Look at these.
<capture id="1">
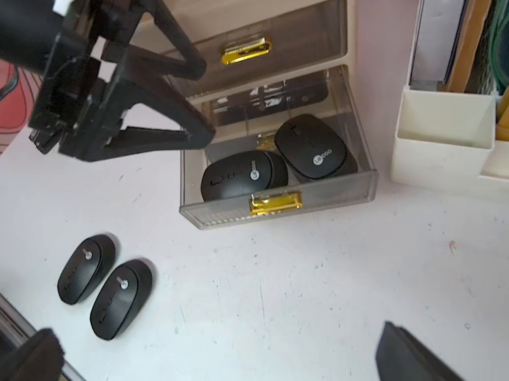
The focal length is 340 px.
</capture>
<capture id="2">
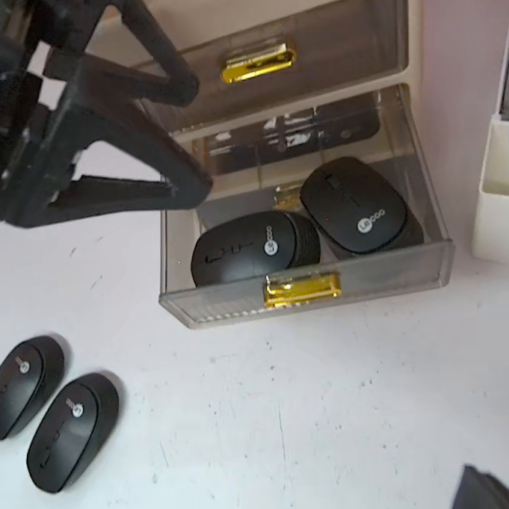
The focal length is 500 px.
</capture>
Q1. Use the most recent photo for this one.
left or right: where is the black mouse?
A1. Left.

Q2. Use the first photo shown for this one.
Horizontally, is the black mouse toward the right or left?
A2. Left.

